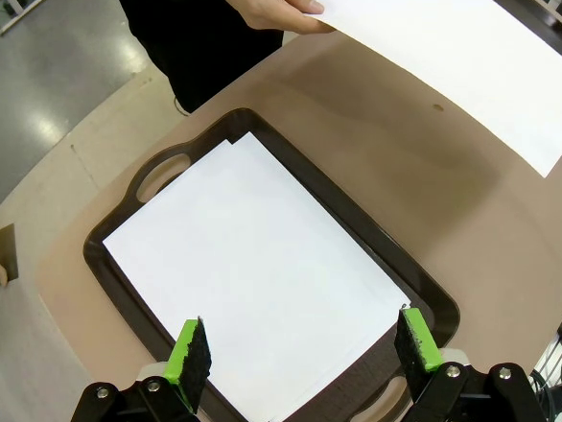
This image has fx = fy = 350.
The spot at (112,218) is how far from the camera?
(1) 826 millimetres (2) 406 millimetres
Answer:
2
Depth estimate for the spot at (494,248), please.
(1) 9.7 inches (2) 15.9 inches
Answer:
2
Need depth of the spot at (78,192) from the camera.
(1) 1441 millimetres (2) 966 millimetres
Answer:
1
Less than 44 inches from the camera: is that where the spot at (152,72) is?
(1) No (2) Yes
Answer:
1
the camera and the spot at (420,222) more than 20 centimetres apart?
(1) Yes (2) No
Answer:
1
